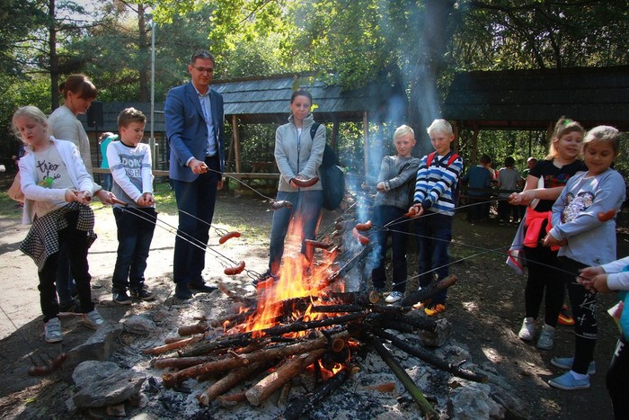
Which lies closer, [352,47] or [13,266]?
[13,266]

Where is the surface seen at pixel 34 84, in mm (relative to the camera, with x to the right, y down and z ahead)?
(-19953, -8904, 30344)

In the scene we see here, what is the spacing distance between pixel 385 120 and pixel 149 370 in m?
10.9

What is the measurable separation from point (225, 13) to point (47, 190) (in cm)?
709

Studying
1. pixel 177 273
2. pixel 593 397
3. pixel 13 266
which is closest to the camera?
pixel 593 397

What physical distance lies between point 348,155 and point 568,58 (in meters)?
8.21

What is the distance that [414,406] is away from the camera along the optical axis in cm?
270

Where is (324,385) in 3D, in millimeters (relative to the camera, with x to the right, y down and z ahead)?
(67, 1128, 2740)

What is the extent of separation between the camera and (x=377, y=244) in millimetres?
5031

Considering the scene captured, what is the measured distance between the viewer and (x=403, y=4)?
8109 millimetres

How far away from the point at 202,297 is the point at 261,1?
7409 millimetres

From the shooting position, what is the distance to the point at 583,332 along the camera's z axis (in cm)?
322

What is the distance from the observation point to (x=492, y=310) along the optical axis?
4.88m

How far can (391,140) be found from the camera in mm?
13734

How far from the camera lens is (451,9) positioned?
24.1 ft

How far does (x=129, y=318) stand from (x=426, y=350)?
8.14 ft

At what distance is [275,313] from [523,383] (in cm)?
202

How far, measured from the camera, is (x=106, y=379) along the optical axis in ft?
8.70

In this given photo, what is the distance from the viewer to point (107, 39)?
22156 millimetres

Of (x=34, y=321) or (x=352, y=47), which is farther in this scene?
(x=352, y=47)

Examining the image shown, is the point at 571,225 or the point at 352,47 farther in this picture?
the point at 352,47

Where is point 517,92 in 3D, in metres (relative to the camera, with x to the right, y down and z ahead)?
(5.53, -3.21, 11.62)

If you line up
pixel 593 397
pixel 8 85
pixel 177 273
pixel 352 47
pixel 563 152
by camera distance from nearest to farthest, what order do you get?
pixel 593 397, pixel 563 152, pixel 177 273, pixel 352 47, pixel 8 85
